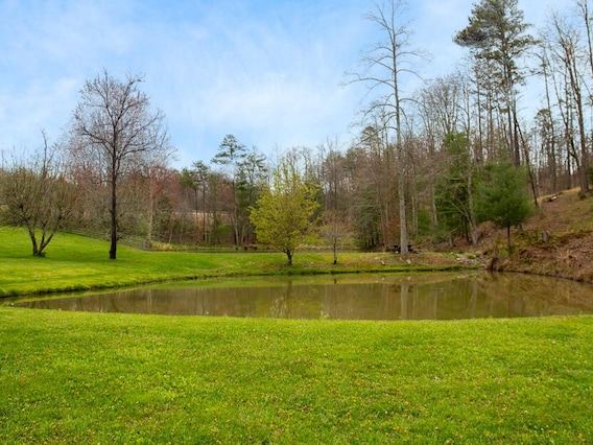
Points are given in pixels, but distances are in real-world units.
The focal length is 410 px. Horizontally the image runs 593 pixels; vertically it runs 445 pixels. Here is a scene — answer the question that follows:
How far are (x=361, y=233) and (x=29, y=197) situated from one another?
99.1 ft

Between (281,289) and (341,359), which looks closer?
(341,359)

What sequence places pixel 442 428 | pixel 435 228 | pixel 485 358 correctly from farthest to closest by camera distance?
pixel 435 228
pixel 485 358
pixel 442 428

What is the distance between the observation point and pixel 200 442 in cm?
427

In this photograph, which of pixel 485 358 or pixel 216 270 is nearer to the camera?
pixel 485 358

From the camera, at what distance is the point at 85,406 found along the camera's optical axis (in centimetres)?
497

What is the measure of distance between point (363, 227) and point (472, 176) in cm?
1297

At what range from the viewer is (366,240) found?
1724 inches

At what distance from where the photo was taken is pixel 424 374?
578 cm

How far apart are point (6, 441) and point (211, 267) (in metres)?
20.5

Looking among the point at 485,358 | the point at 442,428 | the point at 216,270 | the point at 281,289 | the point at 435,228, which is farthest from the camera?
the point at 435,228

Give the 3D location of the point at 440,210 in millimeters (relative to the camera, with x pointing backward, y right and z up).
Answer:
(-34717, 12352, 1028)

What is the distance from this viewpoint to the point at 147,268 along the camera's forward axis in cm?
2216

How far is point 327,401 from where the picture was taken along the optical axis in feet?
16.6

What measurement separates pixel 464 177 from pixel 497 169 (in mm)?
5127

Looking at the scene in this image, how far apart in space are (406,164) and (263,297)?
2184cm

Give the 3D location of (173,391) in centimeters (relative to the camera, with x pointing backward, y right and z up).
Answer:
(-538, -162, -223)

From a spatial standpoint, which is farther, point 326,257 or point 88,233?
point 88,233

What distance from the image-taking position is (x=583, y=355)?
6316 millimetres

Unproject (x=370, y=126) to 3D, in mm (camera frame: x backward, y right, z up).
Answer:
(-27747, 5054, 6552)

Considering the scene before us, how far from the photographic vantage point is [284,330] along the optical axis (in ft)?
26.5

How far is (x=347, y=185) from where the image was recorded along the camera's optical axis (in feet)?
181

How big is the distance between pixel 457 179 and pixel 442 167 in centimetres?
158
